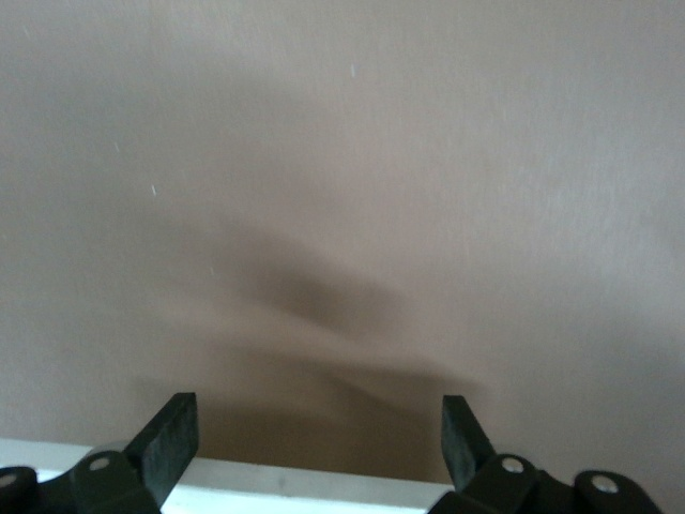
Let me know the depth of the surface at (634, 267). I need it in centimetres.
20.1 cm
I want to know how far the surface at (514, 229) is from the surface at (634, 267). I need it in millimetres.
63 mm
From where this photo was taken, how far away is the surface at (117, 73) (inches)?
7.3 in
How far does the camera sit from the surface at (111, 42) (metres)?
0.182 m
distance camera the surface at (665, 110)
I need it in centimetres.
18.0 cm
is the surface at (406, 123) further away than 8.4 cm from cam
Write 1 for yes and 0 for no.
1
